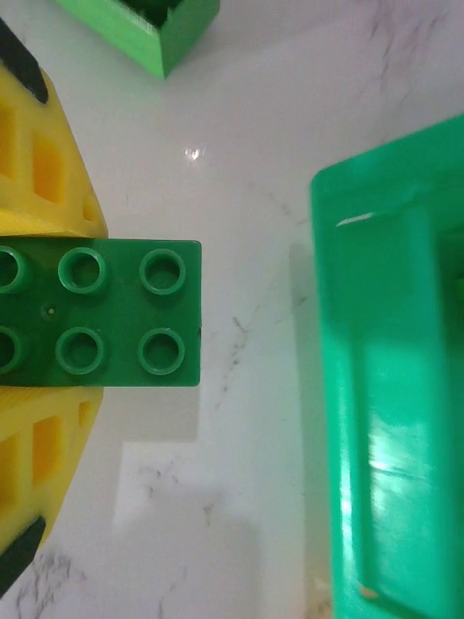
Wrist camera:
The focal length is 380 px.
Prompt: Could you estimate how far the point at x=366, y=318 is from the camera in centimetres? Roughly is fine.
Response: 9 centimeters.

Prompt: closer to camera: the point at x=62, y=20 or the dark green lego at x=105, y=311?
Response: The dark green lego at x=105, y=311.

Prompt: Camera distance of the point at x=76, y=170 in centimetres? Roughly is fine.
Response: 8 centimeters.

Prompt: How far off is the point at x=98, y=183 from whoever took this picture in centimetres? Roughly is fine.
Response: 12 centimeters.

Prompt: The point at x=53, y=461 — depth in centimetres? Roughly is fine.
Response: 7 centimeters.

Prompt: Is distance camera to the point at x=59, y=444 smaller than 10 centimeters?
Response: Yes.

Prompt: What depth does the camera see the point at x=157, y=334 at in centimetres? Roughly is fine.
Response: 8 centimeters.

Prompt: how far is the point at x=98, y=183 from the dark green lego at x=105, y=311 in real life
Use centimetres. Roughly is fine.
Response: 6 centimeters.

